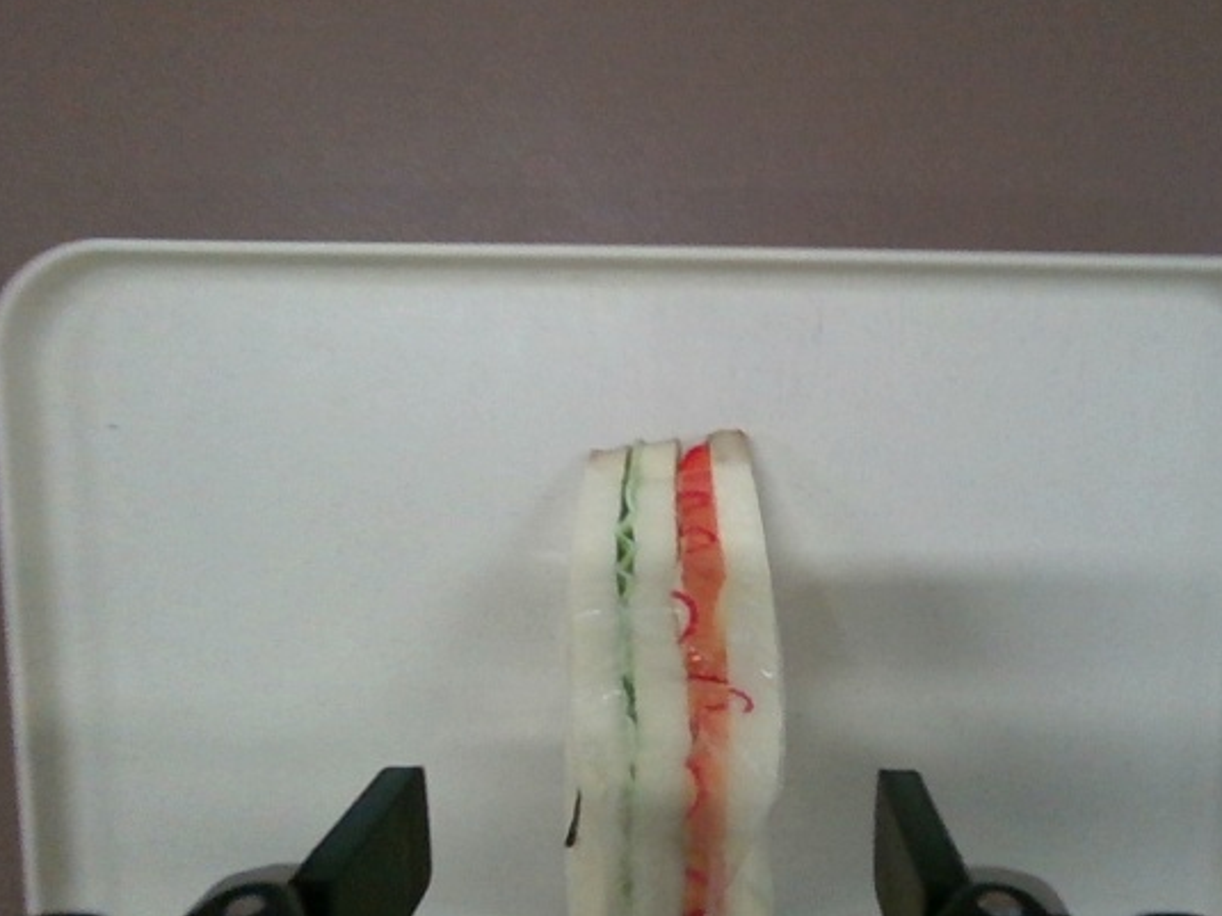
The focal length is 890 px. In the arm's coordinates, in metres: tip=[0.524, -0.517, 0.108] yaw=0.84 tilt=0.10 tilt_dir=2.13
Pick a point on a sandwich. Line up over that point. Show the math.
Sandwich: at (672, 704)
Going straight down, the gripper lands at: (663, 737)
Error right in the image ≈ 0.001 m
Error up in the image ≈ 0.006 m
Image right, in the arm's axes = (cos(yaw), sin(yaw)) = (cos(0.84), sin(0.84)) = (0.667, 0.745)
Image up, in the arm's axes = (-sin(yaw), cos(yaw)) = (-0.745, 0.667)
Move = error right · image right + error up · image up = 0.001 · (0.667, 0.745) + 0.006 · (-0.745, 0.667) = (-0.004, 0.005) m
Goal = tip + move = (0.524, -0.517) + (-0.004, 0.005) = (0.520, -0.512) m
Length of the move = √((-0.004)² + 0.005²) = 0.006 m
Lined up before moving (within 0.02 m)? 0.006 < 0.02, so yes
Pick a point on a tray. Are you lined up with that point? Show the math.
Tray: at (263, 476)
Going straight down, the gripper lands at: (663, 737)
Error right in the image ≈ -0.118 m
Error up in the image ≈ 0.057 m
Image right, in the arm's axes = (cos(yaw), sin(yaw)) = (cos(0.84), sin(0.84)) = (0.667, 0.745)
Image up, in the arm's axes = (-sin(yaw), cos(yaw)) = (-0.745, 0.667)
Move = error right · image right + error up · image up = -0.118 · (0.667, 0.745) + 0.057 · (-0.745, 0.667) = (-0.121, -0.050) m
Goal = tip + move = (0.524, -0.517) + (-0.121, -0.050) = (0.403, -0.567) m
Length of the move = √((-0.121)² + (-0.050)²) = 0.131 m
Lined up (within 0.02 m)? 0.131 ≥ 0.02, so no
